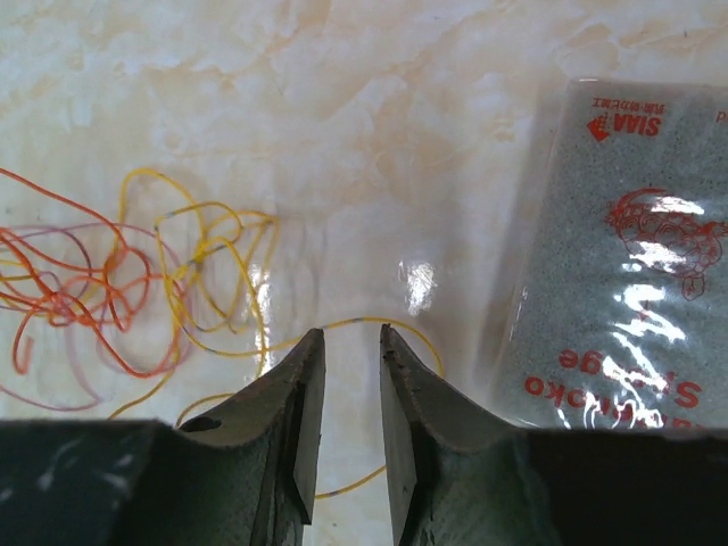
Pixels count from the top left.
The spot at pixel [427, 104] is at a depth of 177mm.
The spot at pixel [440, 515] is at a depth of 60mm.
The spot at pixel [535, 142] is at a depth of 165mm.
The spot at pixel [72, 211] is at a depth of 231mm.
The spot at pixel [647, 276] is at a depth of 130mm.
